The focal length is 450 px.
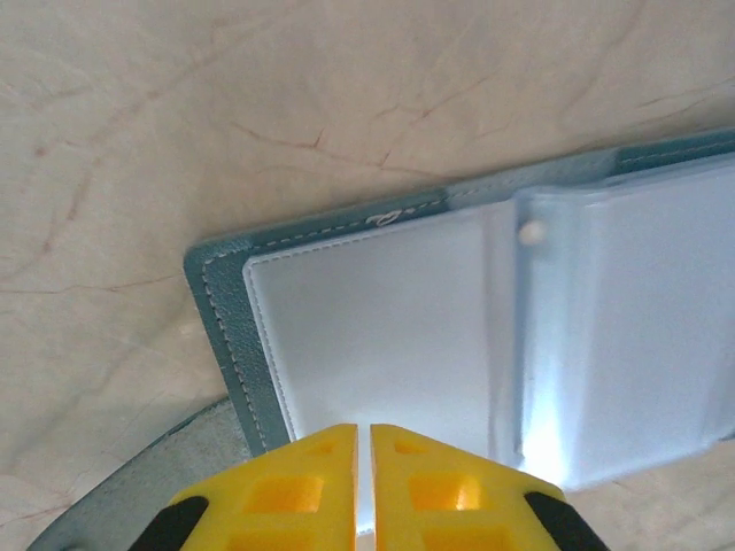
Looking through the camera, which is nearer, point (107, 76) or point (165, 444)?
point (107, 76)

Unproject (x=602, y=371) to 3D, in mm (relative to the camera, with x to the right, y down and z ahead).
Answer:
(63, 25, 116)

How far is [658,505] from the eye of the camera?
0.604ft

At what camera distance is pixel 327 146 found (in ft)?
0.302

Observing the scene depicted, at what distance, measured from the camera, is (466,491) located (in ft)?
0.231

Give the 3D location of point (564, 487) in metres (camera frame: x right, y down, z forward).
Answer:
(0.061, 0.063, 0.133)

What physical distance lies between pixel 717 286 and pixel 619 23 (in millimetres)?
67

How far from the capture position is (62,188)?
8.4 centimetres

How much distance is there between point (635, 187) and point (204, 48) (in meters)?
0.090

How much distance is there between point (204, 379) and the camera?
0.355 feet

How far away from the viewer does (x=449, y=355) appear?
0.362ft

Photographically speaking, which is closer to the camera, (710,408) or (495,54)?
(495,54)

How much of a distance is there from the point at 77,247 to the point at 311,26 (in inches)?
2.45

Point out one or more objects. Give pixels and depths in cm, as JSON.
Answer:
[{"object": "small stud", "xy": [531, 230], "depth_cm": 10.3}, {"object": "card holder", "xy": [379, 323], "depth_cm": 10.3}]

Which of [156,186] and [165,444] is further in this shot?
[165,444]

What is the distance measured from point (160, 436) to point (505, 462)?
9.7cm

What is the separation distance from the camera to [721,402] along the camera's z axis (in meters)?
0.129

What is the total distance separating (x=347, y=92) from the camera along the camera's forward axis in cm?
8.9
